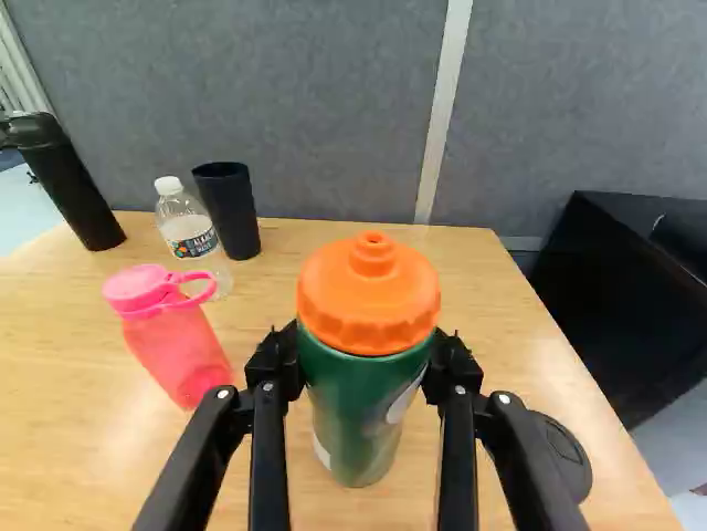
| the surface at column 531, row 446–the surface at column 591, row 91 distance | 70.8 cm |
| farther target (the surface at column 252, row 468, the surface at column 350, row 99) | the surface at column 350, row 99 |
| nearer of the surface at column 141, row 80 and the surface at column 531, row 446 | the surface at column 531, row 446 |
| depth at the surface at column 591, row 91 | 50.9 cm |
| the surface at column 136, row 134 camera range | 57.9 cm |
